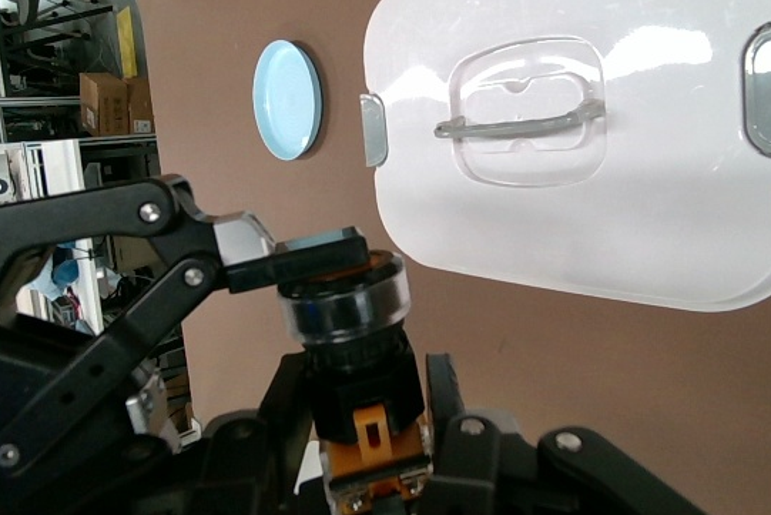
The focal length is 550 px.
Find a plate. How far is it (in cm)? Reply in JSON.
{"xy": [288, 87], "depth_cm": 84.1}
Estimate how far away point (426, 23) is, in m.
0.422
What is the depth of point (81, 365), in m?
0.149
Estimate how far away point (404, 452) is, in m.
0.146
